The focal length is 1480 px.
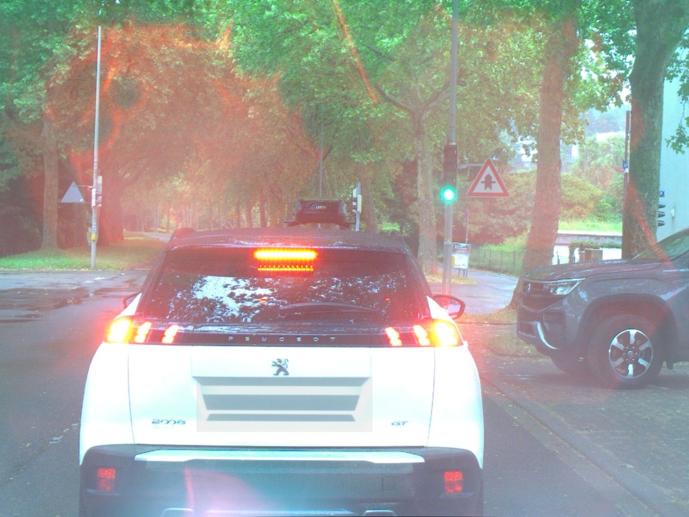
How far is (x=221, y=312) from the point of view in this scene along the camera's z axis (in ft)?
19.8

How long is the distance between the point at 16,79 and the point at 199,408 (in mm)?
51520

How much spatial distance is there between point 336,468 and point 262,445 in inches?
12.4

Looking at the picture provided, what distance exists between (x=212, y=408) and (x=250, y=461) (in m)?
0.26

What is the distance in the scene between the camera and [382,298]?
602 centimetres

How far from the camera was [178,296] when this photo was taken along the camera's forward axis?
6.00 m

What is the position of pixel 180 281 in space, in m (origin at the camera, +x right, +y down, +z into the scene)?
(-0.67, 0.09, 6.03)

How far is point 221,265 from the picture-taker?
20.0 ft

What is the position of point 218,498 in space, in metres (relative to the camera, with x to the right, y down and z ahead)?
(-0.51, 0.97, 6.00)

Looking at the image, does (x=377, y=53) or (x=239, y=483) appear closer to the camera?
(x=239, y=483)

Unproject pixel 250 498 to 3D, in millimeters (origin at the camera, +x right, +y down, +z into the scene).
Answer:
(-381, 965, 5976)

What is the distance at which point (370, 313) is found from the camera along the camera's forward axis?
6.00 m

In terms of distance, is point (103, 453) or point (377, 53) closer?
point (103, 453)

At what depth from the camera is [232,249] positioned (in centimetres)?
604

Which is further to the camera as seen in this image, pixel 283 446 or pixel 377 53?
pixel 377 53

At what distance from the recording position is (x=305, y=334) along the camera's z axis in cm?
597

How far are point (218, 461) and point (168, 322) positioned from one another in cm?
60

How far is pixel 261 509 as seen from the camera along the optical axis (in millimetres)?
5921

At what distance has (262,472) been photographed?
5.91m

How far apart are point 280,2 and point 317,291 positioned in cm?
4067

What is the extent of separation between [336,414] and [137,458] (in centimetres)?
83
